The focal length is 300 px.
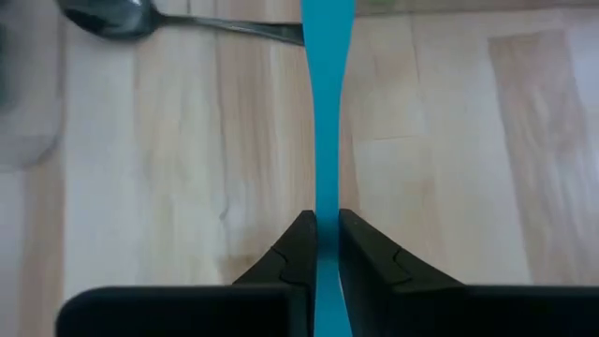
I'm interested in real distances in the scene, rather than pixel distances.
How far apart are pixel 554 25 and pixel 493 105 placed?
62mm

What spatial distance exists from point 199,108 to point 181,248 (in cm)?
8.3

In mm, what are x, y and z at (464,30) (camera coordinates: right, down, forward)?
(98, -85, 180)

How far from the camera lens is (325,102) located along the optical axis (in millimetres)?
106

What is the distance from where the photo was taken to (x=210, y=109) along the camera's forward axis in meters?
0.182

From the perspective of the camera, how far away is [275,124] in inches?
7.03

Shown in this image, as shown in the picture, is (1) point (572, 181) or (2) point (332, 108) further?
(1) point (572, 181)

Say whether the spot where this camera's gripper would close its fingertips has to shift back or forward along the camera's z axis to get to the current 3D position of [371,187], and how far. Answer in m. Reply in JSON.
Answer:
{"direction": "forward", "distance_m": 0.062}

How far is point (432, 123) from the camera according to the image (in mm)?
174

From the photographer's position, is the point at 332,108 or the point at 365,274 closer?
the point at 365,274

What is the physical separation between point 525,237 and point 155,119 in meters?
0.221

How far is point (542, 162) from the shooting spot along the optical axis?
0.551 ft

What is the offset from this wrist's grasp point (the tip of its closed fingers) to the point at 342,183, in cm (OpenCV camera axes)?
(1.3, -1.3, 6.3)

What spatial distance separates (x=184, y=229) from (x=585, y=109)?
0.238 meters

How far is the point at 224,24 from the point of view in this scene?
0.187m

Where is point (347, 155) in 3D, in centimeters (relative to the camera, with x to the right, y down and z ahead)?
(2.6, -0.9, 17.4)

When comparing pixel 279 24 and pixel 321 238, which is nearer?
pixel 321 238

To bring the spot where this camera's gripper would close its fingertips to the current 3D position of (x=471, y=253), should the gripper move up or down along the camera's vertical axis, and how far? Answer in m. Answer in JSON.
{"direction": "down", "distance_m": 0.025}

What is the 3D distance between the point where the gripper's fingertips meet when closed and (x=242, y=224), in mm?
77

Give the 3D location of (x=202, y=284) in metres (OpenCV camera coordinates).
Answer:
(-0.055, 0.063, 0.169)

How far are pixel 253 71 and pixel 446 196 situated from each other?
0.134 metres

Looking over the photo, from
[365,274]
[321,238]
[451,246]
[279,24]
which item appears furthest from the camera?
[279,24]

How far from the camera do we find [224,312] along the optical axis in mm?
35

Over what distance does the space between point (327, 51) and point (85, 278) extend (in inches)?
7.12

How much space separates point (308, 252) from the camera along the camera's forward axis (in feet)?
0.238

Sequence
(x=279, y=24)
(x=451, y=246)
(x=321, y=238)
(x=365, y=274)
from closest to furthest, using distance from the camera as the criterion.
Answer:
(x=365, y=274), (x=321, y=238), (x=451, y=246), (x=279, y=24)

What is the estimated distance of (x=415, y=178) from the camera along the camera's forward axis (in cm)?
17.0
